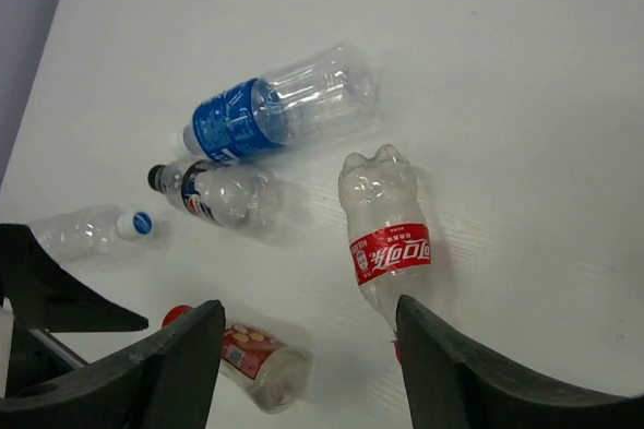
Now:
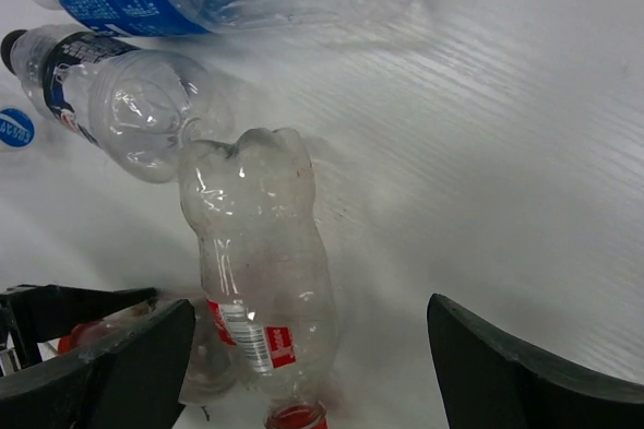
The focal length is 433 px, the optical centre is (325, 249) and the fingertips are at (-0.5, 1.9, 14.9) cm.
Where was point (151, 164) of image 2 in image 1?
[242, 216]
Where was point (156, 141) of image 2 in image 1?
[246, 204]
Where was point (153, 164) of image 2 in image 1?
[243, 216]
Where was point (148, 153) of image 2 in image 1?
[241, 210]
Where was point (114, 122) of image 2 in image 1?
[224, 195]
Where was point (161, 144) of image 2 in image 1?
[247, 206]
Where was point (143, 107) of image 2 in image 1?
[240, 186]
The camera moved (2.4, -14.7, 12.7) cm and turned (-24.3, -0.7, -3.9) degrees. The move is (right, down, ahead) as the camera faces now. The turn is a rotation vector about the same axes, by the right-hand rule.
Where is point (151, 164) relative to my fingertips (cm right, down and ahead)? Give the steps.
Same point in image 1: (242, 216)
Lens distortion: small
Without the rotation = (242, 216) rotated by (24.3, 0.7, 3.9) degrees = (246, 6)
Disparity in y = 6 - 164 = -158 px
Pixels from centre = 6 - 249 = -243 px
Depth = (focal length * move down - pixels from centre * move ahead) / disparity = (433 * (-14.7) - (-243) * 12.7) / (-158) = (-6365.1 - (-3086.1)) / (-158) = -3279 / (-158) = 20.8 cm
Right of the camera = (x - centre x) * depth / focal length = (151 - 325) * 20.8 / 433 = -8.4 cm
Down from the camera = (y - centre y) * depth / focal length = (164 - 249) * 20.8 / 433 = -4.1 cm
From the fingertips = (right, down, depth) - fingertips = (-8.4, -4.1, 20.8) - (-0.5, 1.9, 14.9) = (-7.9, -6.0, 5.9) cm
Would closing now pinch that exact spot? no
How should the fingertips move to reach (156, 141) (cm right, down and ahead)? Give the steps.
Same point in image 1: (246, 204)
Lens distortion: small
Without the rotation = (246, 204) rotated by (24.3, 0.7, 3.9) degrees = (251, -9)
Disparity in y = -9 - 141 = -150 px
Pixels from centre = -9 - 249 = -258 px
Depth = (focal length * move down - pixels from centre * move ahead) / disparity = (433 * (-14.7) - (-258) * 12.7) / (-150) = (-6365.1 - (-3276.6)) / (-150) = -3088.5 / (-150) = 20.6 cm
Right of the camera = (x - centre x) * depth / focal length = (156 - 325) * 20.6 / 433 = -8.0 cm
Down from the camera = (y - centre y) * depth / focal length = (141 - 249) * 20.6 / 433 = -5.1 cm
From the fingertips = (right, down, depth) - fingertips = (-8.0, -5.1, 20.6) - (-0.5, 1.9, 14.9) = (-7.5, -7.0, 5.7) cm
Would closing now pinch that exact spot? no
